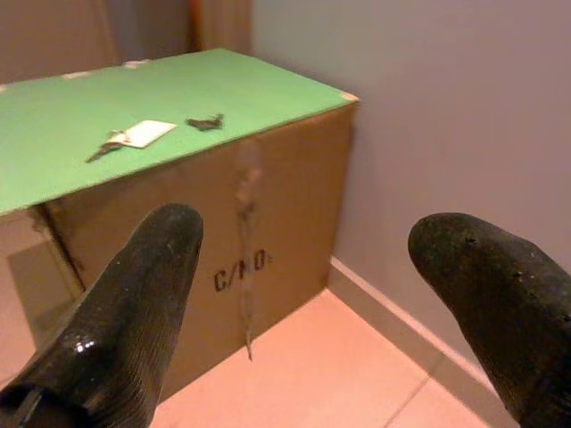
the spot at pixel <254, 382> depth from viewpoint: 72.5cm
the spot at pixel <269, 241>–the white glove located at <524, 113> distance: Not in the image
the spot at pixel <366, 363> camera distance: 75.6cm
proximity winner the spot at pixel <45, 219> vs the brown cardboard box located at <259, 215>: The spot at pixel <45, 219>
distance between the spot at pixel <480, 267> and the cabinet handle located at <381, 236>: Not visible
